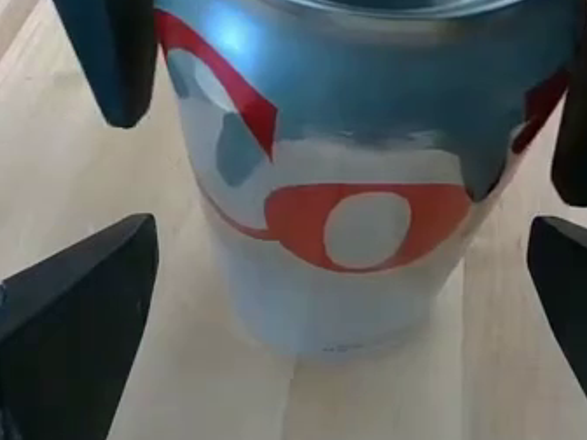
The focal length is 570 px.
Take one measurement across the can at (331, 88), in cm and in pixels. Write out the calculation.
Real size: about 5.3 cm
Opposite edges: (175, 88), (563, 88)
Apparent size = 563 - 175 = 388 px
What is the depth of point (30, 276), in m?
0.077
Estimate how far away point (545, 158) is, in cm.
19.8
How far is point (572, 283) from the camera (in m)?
0.093
